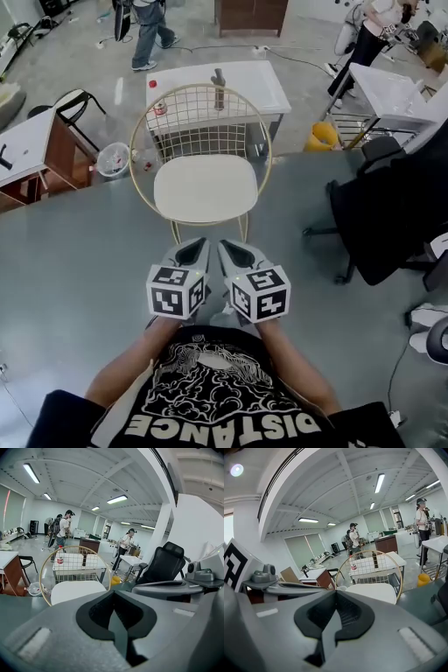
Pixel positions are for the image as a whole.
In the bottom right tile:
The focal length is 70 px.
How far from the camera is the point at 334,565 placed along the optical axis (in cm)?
359.3

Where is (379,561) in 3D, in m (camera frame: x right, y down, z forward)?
(0.548, 0.021, 0.751)

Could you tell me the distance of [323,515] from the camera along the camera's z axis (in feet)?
10.336

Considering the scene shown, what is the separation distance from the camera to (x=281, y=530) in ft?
8.786

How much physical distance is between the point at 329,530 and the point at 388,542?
15.914ft

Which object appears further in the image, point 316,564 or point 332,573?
point 316,564

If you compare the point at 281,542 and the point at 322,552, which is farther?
the point at 322,552

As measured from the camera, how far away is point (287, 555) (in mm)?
3101

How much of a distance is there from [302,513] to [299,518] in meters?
0.435

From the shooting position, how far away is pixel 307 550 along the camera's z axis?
14.797ft

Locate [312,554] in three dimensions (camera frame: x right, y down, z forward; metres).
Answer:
(-1.790, -0.415, 4.872)

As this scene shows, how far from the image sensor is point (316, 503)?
6.704 feet

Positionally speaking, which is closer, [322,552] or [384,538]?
[384,538]

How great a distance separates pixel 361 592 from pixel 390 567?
1.430ft

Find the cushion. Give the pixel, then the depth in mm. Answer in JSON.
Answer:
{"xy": [373, 591], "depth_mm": 435}

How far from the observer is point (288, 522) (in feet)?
7.786

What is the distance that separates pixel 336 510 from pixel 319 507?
1235 millimetres

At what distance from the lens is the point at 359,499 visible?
2561 millimetres
